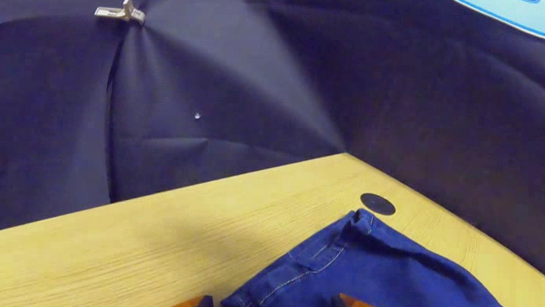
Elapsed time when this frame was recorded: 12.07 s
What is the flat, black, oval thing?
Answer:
a round black disc or hole cover set in the tabletop
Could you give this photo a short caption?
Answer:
Folded denim on a wooden table
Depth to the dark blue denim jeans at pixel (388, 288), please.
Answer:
152 millimetres
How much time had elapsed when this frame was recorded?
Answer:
12.07 seconds had elapsed when it was recorded.
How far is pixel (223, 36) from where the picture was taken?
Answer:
420 millimetres
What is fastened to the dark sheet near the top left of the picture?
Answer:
a metal clip
